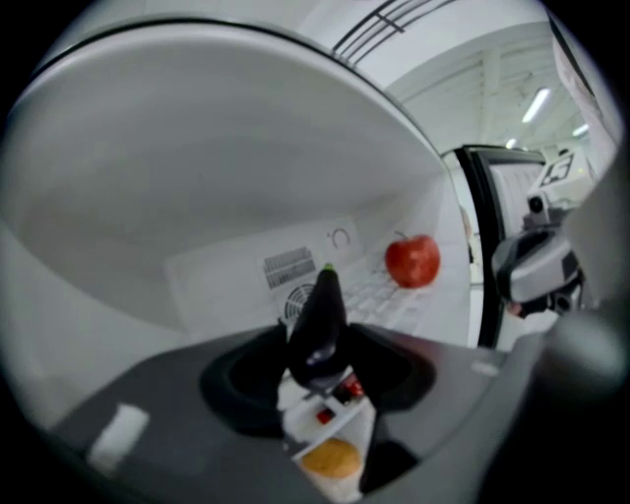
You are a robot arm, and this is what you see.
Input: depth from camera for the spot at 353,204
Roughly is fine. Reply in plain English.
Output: The spot at 353,204 appears at a camera distance of 0.23 m.
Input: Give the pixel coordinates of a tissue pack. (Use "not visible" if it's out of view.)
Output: not visible
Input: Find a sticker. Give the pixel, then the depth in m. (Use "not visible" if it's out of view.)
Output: 289,268, 0.24 m
